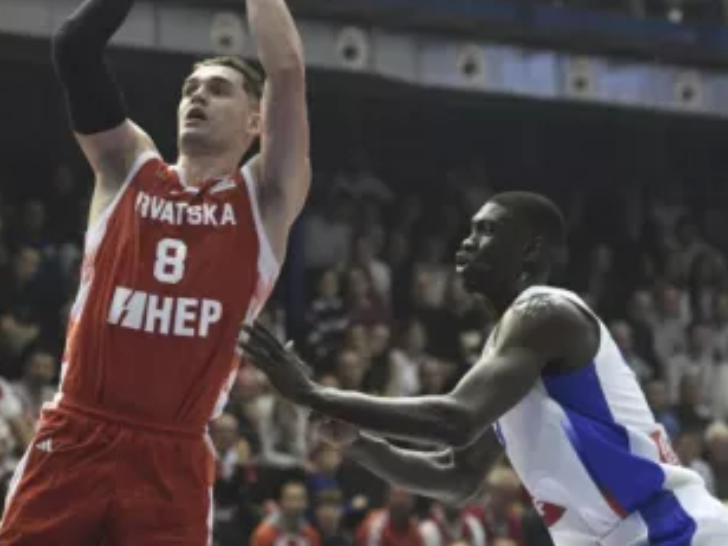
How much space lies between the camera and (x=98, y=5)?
6.37 metres

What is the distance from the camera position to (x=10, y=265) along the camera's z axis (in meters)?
17.3

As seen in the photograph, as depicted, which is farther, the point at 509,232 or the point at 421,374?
the point at 421,374

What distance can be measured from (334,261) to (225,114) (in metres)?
13.8

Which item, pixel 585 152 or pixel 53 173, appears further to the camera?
pixel 585 152

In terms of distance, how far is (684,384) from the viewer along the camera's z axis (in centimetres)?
1943

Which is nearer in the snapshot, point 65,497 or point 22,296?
point 65,497

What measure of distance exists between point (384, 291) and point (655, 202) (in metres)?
6.04

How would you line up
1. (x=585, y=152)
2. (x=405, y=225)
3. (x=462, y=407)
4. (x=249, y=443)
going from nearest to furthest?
1. (x=462, y=407)
2. (x=249, y=443)
3. (x=405, y=225)
4. (x=585, y=152)

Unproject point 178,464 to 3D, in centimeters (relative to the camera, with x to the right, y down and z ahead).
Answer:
(-47, 48, 639)

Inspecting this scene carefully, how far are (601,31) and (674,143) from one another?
4519mm

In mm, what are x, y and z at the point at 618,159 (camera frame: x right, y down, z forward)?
(2497, -1116, 24942)

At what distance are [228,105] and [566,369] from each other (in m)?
1.13

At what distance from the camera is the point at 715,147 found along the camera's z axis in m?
25.6

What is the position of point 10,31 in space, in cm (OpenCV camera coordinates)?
(-256, -175, 1824)

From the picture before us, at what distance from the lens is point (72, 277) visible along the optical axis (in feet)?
58.0

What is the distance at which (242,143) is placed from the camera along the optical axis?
6.75m

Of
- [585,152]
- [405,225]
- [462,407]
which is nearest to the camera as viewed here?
[462,407]

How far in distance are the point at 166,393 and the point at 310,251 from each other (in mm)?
14025

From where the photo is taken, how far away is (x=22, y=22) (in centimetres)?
1826

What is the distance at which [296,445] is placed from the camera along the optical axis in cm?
1634

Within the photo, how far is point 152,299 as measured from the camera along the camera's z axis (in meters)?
6.42

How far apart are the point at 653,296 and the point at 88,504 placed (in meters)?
15.4
